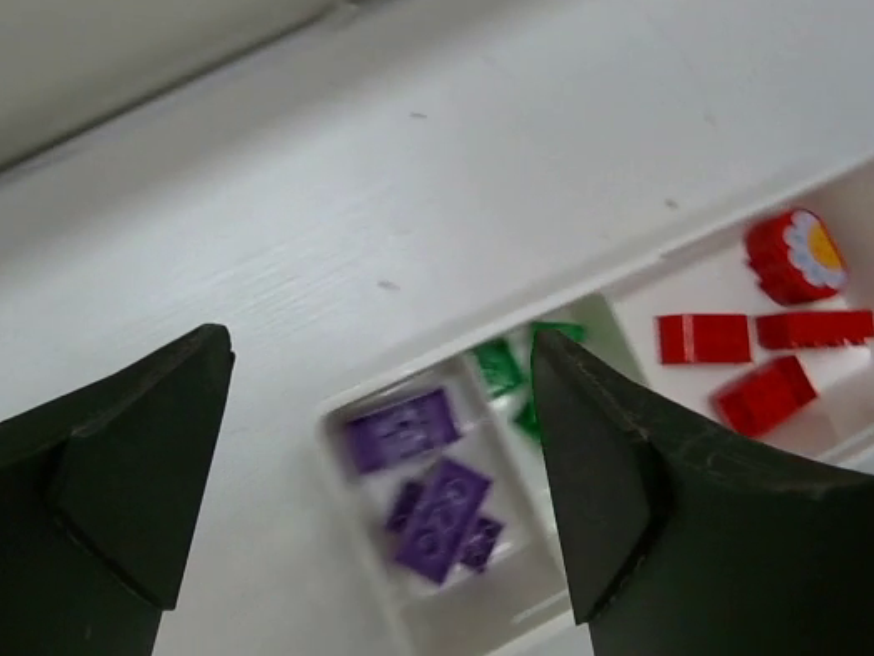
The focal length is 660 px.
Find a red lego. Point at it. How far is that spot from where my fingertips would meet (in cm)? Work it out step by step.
Where the fingertips would meet: pixel (377, 342), depth ≈ 14.9 cm
Red lego: pixel (689, 338), depth ≈ 41.4 cm
Forward = object depth - fingertip depth = 41.4 - 14.9 = 26.5 cm
Right of the fingertips ≈ 18.8 cm
Down from the fingertips ≈ 2.7 cm
Total distance = √(forward² + right² + down²) = √(26.5² + 18.8² + 2.7²) = 32.6 cm
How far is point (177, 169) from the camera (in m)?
0.413
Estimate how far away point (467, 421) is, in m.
0.403
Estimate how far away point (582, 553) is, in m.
0.108
